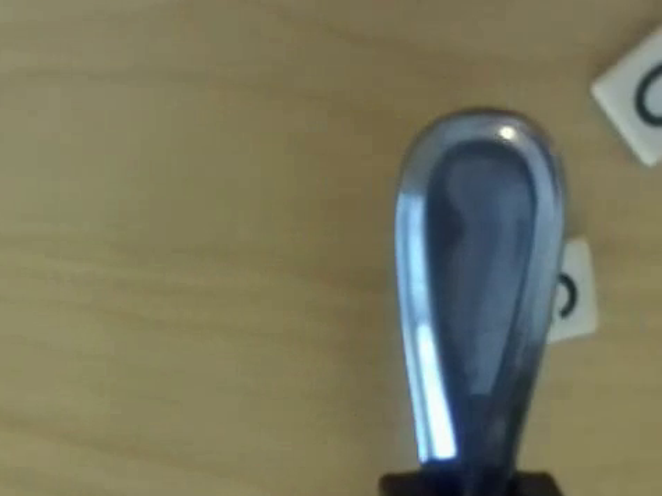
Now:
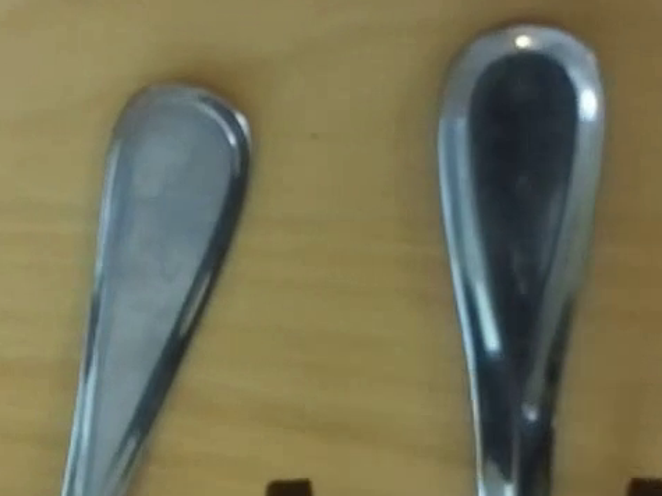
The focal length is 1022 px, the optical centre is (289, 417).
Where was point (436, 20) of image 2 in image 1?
[100, 71]
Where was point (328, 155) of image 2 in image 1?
[4, 180]
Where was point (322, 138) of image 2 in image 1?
out of view
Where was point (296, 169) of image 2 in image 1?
out of view
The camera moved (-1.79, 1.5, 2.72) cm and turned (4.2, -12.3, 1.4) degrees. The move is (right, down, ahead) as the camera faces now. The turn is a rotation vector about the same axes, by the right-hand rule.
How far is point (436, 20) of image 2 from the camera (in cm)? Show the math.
Match in image 1: (100, 71)
Lens distortion: small
With the camera's turn undone = (100, 71) rotated by (-4.2, 12.3, -1.4) degrees = (316, 160)
Shift in y = 160 − 20 = 140 px
Pixels from centre = 160 − 417 = -257 px
Depth = (focal length × move down − pixels from centre × move ahead) ÷ shift = (1022 × 1.5 − (-257) × 2.72) ÷ 140 = (1533 − (-699.04)) ÷ 140 = 2232.04 ÷ 140 = 15.9 cm
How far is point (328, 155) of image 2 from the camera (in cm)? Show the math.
Match in image 1: (4, 180)
Lens distortion: small
With the camera's turn undone = (4, 180) rotated by (-4.2, 12.3, -1.4) degrees = (228, 269)
Shift in y = 269 − 155 = 114 px
Pixels from centre = 269 − 417 = -148 px
Depth = (focal length × move down − pixels from centre × move ahead) ÷ shift = (1022 × 1.5 − (-148) × 2.72) ÷ 114 = (1533 − (-402.56)) ÷ 114 = 1935.56 ÷ 114 = 17.0 cm
